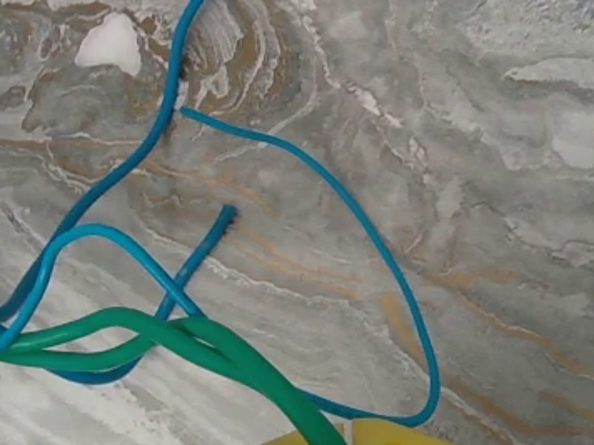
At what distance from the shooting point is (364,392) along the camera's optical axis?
0.15 metres

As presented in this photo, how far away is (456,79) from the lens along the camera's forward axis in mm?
154

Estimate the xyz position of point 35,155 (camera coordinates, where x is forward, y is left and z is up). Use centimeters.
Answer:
(18.5, 7.2, 1.9)

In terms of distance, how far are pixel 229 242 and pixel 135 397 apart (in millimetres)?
44

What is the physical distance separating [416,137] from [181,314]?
72 millimetres

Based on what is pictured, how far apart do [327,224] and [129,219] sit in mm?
53

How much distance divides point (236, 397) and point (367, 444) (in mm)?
77

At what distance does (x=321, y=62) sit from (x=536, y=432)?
10.1 centimetres

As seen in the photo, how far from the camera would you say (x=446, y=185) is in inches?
5.91

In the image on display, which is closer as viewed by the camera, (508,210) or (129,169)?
(508,210)

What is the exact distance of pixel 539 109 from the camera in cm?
14.7

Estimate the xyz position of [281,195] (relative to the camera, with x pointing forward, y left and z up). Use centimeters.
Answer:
(16.2, 0.4, 0.7)

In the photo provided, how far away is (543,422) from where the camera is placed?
13.4cm

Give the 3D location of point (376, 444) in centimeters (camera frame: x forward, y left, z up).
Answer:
(8.2, -1.0, -2.8)

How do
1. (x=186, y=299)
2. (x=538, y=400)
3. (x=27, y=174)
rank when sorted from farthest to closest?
(x=27, y=174)
(x=186, y=299)
(x=538, y=400)

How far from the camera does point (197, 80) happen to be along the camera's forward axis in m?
0.17

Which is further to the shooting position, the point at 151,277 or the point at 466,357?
the point at 151,277

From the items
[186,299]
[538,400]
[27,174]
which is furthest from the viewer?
[27,174]

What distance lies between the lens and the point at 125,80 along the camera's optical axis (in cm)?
18.1

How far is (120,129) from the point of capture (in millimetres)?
179

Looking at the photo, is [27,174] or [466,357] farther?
[27,174]

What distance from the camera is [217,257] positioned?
0.536 ft
